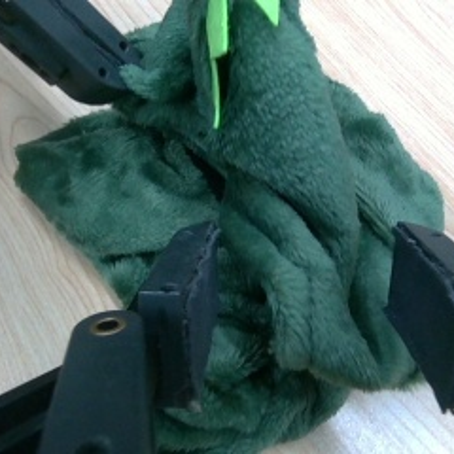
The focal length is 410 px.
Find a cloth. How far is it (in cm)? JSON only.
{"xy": [305, 178], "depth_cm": 11.7}
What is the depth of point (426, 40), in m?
0.24
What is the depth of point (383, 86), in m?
0.22
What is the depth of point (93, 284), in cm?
16.2
